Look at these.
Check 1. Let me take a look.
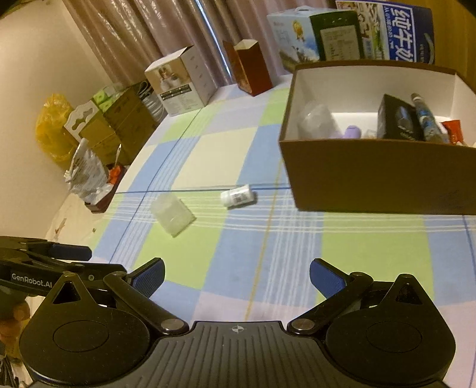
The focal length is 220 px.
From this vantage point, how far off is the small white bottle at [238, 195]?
33.5 centimetres
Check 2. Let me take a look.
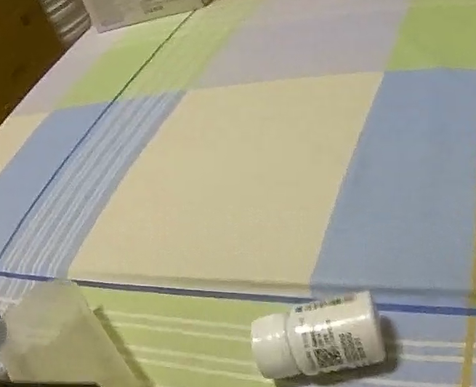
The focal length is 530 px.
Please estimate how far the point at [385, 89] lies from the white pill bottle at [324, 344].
18.6 centimetres
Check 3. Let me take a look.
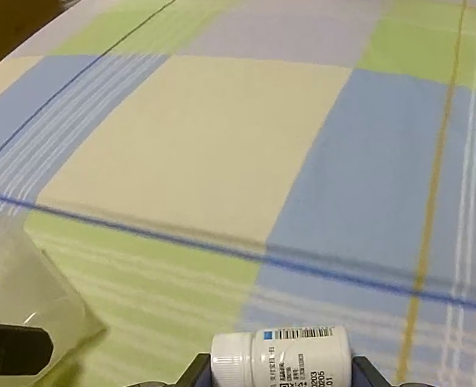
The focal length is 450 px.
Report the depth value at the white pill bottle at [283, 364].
12.5 centimetres
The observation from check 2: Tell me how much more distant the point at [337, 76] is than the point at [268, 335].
15.1 centimetres
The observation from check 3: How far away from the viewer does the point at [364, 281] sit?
18.6 centimetres
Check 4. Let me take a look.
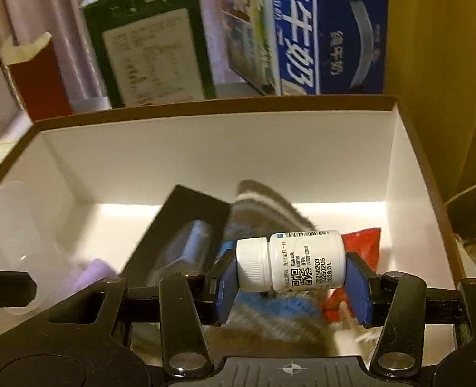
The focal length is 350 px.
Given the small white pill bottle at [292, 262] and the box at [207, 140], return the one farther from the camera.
the box
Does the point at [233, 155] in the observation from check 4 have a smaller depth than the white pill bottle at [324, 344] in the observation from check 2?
no
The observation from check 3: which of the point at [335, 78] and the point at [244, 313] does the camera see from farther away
the point at [335, 78]
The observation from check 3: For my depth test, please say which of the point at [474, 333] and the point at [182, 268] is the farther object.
the point at [182, 268]
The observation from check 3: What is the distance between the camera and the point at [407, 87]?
28.6 centimetres
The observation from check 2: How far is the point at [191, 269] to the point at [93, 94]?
25.1 centimetres
